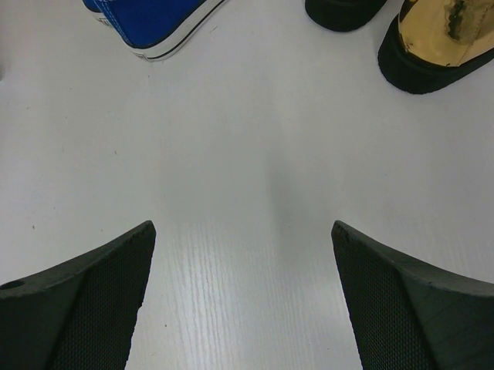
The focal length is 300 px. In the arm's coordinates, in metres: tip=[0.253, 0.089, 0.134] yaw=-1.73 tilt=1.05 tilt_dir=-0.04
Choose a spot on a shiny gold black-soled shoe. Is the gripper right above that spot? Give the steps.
Shiny gold black-soled shoe: pixel (340, 15)
Going straight down, the gripper lands at: (271, 232)
Offset right in the picture ≈ 0.068 m
Offset up in the picture ≈ 0.188 m
Picture right, in the arm's axes = (cos(yaw), sin(yaw)) = (cos(-1.73), sin(-1.73)) = (-0.159, -0.987)
Picture up, in the arm's axes = (-sin(yaw), cos(yaw)) = (0.987, -0.159)
Move = offset right × picture right + offset up × picture up = 0.068 × (-0.159, -0.987) + 0.188 × (0.987, -0.159) = (0.175, -0.097) m
New position = tip + move = (0.253, 0.089) + (0.175, -0.097) = (0.428, -0.008) m
Length of the move = √(0.175² + (-0.097)²) = 0.200 m
Lined up (within 0.02 m)? 0.200 ≥ 0.02, so no
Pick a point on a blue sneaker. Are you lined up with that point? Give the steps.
Blue sneaker: pixel (155, 27)
Going straight down, the gripper lands at: (271, 232)
Offset right in the picture ≈ -0.101 m
Offset up in the picture ≈ 0.191 m
Picture right, in the arm's axes = (cos(yaw), sin(yaw)) = (cos(-1.73), sin(-1.73)) = (-0.159, -0.987)
Picture up, in the arm's axes = (-sin(yaw), cos(yaw)) = (0.987, -0.159)
Move = offset right × picture right + offset up × picture up = -0.101 × (-0.159, -0.987) + 0.191 × (0.987, -0.159) = (0.205, 0.069) m
New position = tip + move = (0.253, 0.089) + (0.205, 0.069) = (0.458, 0.158) m
Length of the move = √(0.205² + 0.069²) = 0.216 m
Lined up (within 0.02 m)? 0.216 ≥ 0.02, so no
